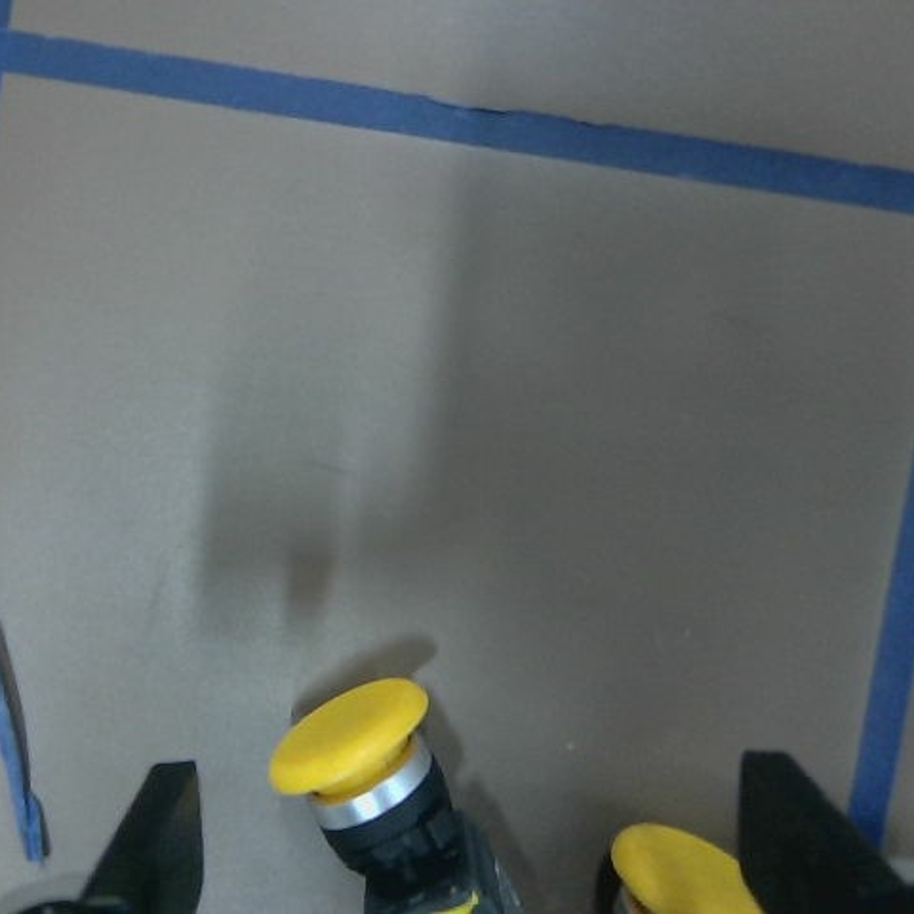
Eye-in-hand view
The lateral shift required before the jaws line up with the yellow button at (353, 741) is 2.1 cm left.
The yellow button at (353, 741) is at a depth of 18.5 cm.
